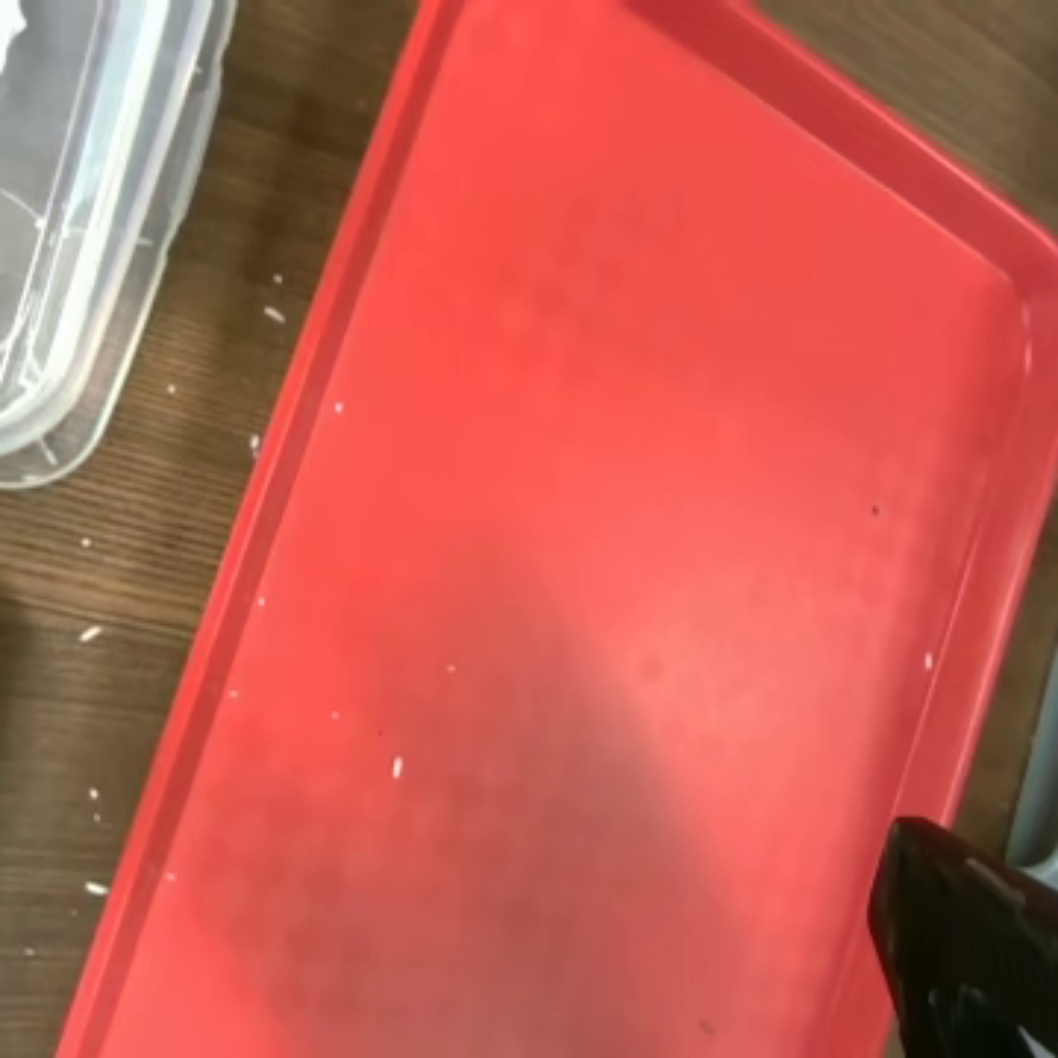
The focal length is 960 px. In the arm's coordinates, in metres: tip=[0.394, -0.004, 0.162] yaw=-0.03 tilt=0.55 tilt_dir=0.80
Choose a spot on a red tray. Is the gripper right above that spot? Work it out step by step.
Red tray: pixel (656, 589)
Where the gripper would land: (169, 621)
Offset right in the picture ≈ 0.157 m
Offset up in the picture ≈ 0.003 m
Picture right, in the arm's axes = (cos(yaw), sin(yaw)) = (cos(-0.03), sin(-0.03)) = (1.000, -0.030)
Picture up, in the arm's axes = (-sin(yaw), cos(yaw)) = (0.030, 1.000)
Move = offset right × picture right + offset up × picture up = 0.157 × (1.000, -0.030) + 0.003 × (0.030, 1.000) = (0.157, -0.002) m
Target = tip + move = (0.394, -0.004) + (0.157, -0.002) = (0.551, -0.006) m
Length of the move = √(0.157² + (-0.002)²) = 0.157 m
Lined up (within 0.02 m)? 0.157 ≥ 0.02, so no
